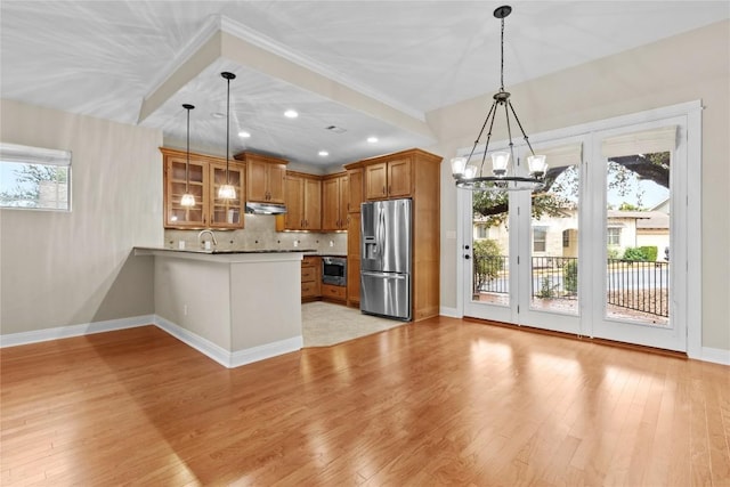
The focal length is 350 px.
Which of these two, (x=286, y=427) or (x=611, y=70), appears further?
(x=611, y=70)

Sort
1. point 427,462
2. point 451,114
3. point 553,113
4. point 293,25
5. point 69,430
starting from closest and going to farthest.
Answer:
1. point 427,462
2. point 69,430
3. point 293,25
4. point 553,113
5. point 451,114

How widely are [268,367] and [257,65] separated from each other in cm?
276

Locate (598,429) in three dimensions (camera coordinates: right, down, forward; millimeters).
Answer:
(1454, 1159, 2180)

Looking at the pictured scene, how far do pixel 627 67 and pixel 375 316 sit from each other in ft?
14.3

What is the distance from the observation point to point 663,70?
3.54 metres

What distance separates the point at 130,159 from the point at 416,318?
15.1 feet

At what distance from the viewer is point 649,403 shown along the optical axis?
252 cm

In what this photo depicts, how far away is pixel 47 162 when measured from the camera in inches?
166

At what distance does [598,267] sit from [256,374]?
3897 millimetres

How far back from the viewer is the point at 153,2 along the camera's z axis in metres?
2.64

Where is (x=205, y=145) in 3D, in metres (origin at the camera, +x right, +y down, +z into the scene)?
(-2.61, -1.61, 5.73)

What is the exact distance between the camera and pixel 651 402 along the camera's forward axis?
2541 millimetres

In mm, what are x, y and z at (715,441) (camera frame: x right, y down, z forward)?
(2053, 1162, 2047)

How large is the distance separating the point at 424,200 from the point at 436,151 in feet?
2.92

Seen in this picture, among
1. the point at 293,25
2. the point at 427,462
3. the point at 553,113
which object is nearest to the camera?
the point at 427,462

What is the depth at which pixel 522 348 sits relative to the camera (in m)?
3.83

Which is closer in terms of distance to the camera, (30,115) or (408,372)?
(408,372)

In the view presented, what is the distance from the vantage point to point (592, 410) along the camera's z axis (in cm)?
243

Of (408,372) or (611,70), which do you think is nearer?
(408,372)

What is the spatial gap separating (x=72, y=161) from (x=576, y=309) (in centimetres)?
649

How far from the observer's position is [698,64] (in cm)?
337

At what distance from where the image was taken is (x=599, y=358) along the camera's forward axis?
11.4 ft
